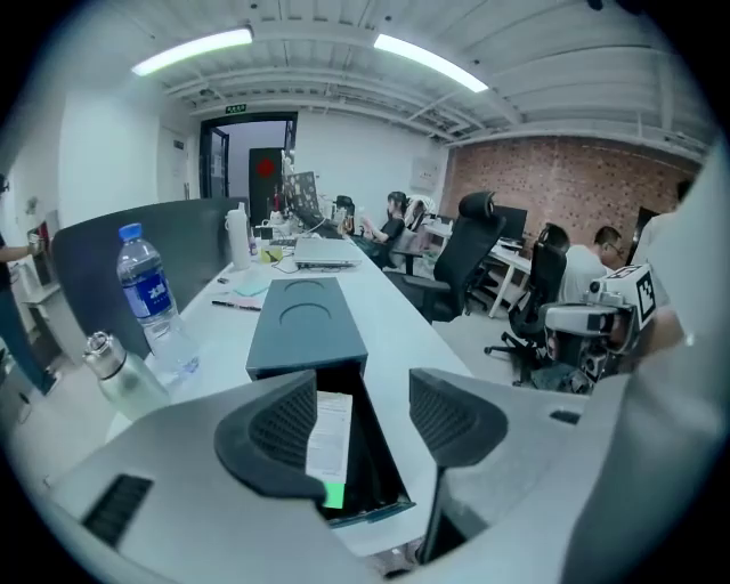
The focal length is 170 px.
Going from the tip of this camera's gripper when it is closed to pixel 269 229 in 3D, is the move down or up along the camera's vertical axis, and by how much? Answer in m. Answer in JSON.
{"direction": "up", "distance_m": 0.374}

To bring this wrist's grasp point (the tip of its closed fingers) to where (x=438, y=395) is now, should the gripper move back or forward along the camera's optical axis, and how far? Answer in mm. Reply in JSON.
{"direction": "back", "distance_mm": 45}

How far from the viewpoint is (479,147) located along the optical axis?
2.304 meters

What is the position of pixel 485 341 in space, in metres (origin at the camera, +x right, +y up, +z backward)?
(1.189, -0.516, -1.455)

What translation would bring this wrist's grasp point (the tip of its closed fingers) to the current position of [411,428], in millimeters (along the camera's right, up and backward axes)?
(51, -125, -71)

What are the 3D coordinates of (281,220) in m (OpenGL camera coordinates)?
(-0.562, 0.463, -1.039)

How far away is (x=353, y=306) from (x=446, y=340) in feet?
4.434

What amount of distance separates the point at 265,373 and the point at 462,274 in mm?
1002

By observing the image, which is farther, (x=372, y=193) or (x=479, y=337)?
(x=372, y=193)

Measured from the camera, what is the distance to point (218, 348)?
0.254 m

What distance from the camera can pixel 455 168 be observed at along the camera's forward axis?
297.9 cm

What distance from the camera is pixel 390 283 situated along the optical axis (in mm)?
574

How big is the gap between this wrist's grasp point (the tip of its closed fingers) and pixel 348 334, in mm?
134

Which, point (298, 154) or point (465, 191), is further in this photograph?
point (465, 191)

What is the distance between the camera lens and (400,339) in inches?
13.33

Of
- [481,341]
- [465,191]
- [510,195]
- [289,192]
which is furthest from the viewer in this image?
[465,191]

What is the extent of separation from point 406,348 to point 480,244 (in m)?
0.823

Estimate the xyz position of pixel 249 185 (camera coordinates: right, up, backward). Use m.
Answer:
(-2.273, 2.051, -2.684)

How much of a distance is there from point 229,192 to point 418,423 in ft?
14.067

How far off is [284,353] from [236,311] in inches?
10.27

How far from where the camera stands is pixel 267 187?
9.189 feet

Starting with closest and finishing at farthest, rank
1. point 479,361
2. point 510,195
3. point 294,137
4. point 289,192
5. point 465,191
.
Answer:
point 289,192 < point 479,361 < point 510,195 < point 294,137 < point 465,191

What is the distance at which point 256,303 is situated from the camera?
0.382m

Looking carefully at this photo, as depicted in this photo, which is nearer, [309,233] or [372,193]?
[309,233]

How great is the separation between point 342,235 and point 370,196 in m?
2.582

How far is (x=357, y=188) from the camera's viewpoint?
305.8cm

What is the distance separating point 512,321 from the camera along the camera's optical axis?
1137 millimetres
